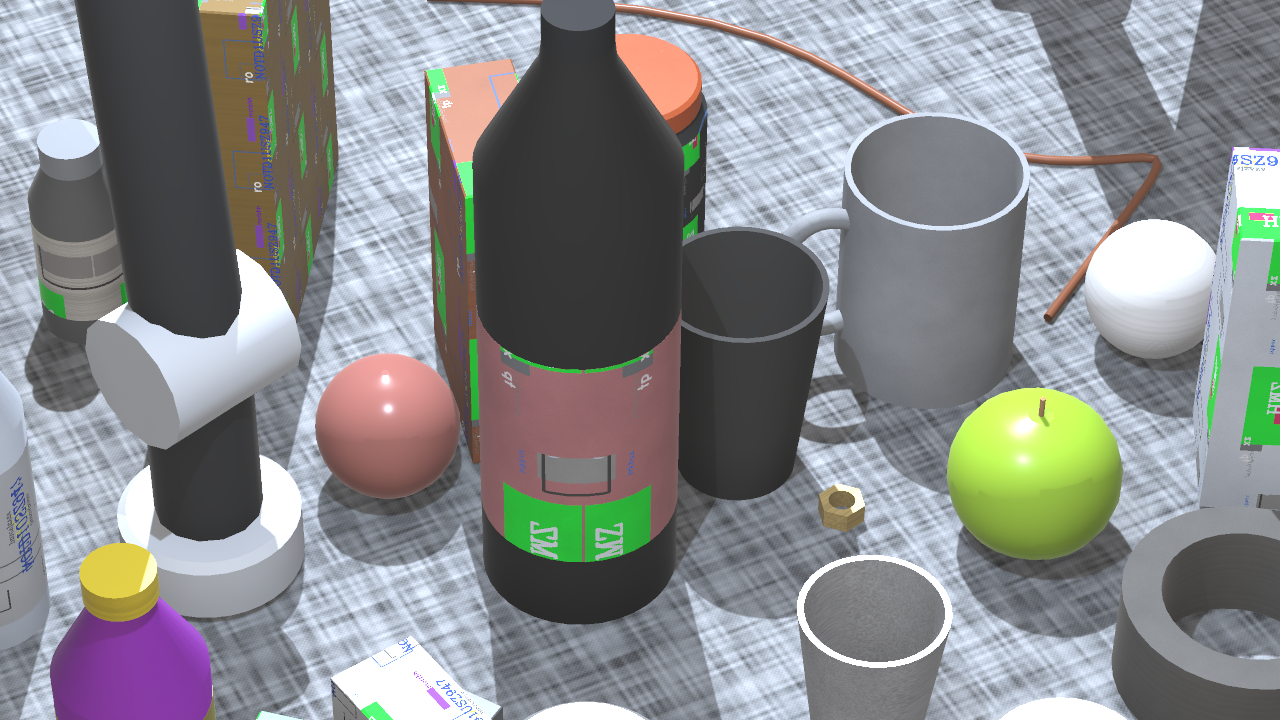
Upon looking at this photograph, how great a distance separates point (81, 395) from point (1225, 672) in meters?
0.561

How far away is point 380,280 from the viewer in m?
1.832

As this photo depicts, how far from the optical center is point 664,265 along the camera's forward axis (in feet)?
5.058

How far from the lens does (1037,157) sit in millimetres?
1900

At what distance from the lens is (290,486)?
1675mm

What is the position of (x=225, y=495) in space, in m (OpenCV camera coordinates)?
(-0.182, 0.060, 1.633)

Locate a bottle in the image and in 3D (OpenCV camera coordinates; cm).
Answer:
(74,231), at (-26.6, -6.0, 174.7)

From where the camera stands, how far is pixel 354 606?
166.8 cm

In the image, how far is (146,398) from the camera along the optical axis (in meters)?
1.581

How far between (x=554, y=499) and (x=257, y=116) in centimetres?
23.1

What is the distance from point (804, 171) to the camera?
6.223ft

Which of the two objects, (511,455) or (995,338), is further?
(995,338)

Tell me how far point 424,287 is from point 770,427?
228mm

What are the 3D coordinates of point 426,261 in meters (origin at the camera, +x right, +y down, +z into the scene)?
(-0.106, -0.049, 1.842)

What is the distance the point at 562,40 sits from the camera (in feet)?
4.845

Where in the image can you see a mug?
(920, 280)

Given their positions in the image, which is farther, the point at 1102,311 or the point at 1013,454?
the point at 1102,311

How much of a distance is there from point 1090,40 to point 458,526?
0.490 metres

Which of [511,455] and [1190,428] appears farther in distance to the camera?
[1190,428]
